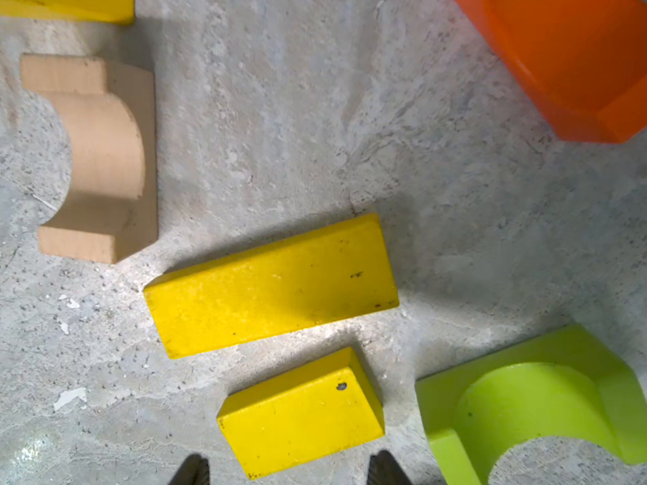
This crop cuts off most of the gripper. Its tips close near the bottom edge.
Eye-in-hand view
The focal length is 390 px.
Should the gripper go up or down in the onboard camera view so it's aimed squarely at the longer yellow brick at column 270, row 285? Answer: up
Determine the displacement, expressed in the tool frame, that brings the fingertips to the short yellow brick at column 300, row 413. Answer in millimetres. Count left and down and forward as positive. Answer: -9, 31, 46
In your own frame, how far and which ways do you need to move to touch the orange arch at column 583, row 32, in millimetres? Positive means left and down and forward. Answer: -81, -91, 55
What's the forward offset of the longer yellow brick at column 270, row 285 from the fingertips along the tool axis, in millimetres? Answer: 55
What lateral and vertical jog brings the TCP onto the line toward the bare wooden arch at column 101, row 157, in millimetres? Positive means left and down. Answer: 63, -55
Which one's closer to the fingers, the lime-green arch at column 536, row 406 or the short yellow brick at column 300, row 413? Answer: short yellow brick
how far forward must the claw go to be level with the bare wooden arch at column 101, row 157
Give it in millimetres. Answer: 73
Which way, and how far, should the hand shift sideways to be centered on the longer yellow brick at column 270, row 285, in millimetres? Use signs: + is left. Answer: 3
